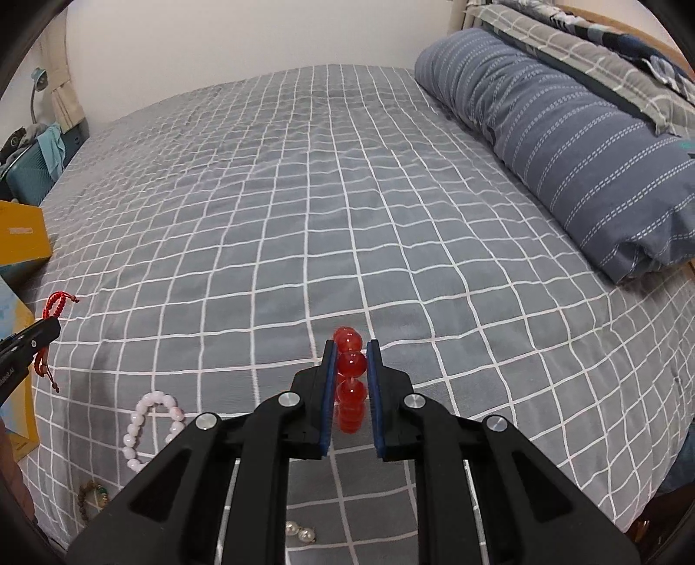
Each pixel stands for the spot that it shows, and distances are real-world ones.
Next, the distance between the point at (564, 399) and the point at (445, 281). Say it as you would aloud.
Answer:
six inches
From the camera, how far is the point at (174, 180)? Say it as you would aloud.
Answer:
fifteen inches
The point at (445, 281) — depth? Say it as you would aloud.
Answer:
ten inches
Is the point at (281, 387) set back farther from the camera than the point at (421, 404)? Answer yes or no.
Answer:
yes
